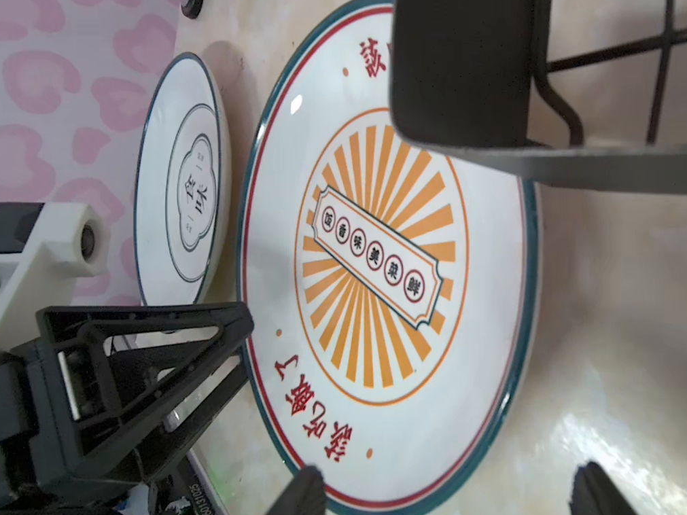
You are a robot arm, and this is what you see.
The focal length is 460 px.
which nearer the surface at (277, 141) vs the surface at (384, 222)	the surface at (384, 222)
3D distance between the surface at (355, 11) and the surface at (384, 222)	88 mm
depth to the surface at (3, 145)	522 mm
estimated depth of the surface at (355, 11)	200 mm
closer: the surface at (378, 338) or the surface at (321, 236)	the surface at (378, 338)
